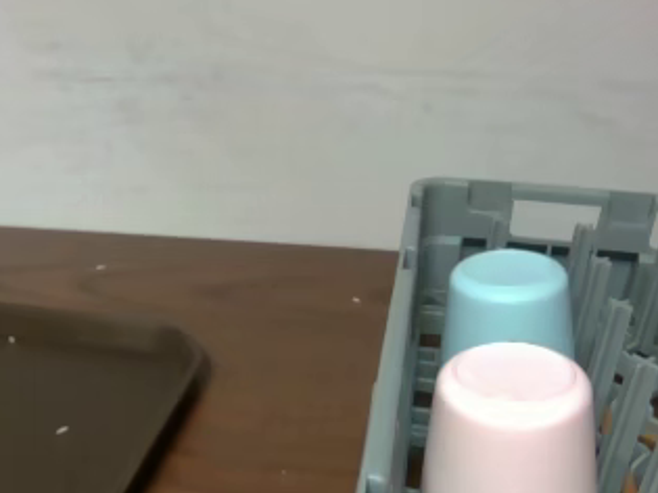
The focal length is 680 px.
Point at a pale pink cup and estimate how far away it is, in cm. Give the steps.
Location: (508, 464)
Edges: (423, 473), (594, 473)
Size in the image = 594 - 423 = 171 px
Physical size: about 6.2 cm
Distance = focal length * physical size / size in the image = 680 * 6.2 / 171 = 24.7 cm
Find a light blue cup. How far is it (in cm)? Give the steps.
Location: (508, 303)
Edges: (447, 307), (568, 301)
Size in the image = sqrt((568 - 447)^2 + (307 - 301)^2) = 121 px
Physical size: about 5.5 cm
Distance = focal length * physical size / size in the image = 680 * 5.5 / 121 = 30.9 cm
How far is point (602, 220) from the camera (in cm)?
46.5
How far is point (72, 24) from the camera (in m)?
0.554
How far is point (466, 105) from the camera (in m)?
0.551
